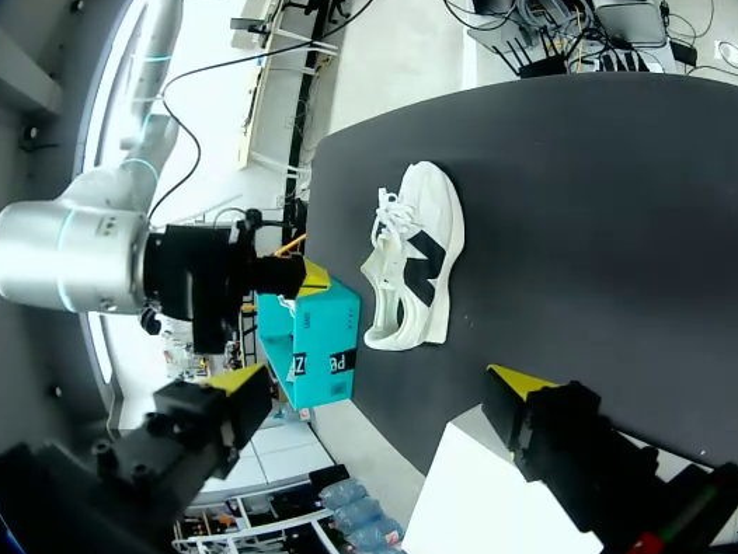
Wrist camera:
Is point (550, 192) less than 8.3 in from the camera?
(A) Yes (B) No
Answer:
(B)
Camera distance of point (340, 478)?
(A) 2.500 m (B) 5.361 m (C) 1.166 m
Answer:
(A)
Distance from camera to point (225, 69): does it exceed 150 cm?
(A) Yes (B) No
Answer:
(A)
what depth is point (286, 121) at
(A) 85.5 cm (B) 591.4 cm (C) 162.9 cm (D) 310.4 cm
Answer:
(D)
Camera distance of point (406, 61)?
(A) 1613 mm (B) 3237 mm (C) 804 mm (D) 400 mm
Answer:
(A)
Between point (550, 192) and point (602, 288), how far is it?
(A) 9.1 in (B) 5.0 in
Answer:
(B)
